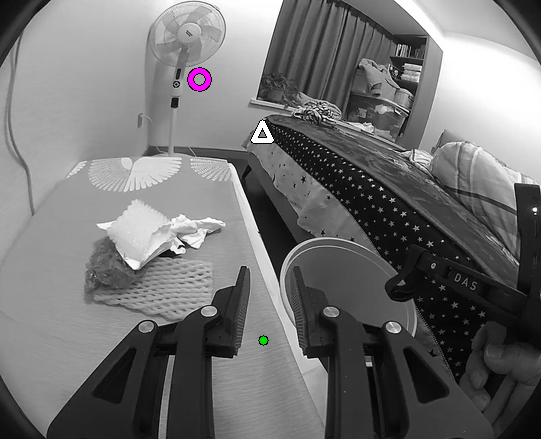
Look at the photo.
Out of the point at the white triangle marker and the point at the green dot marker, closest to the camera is the point at the green dot marker.
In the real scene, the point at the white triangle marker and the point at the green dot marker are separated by 41 inches, point to point.
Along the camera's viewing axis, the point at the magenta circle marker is 45 inches out.
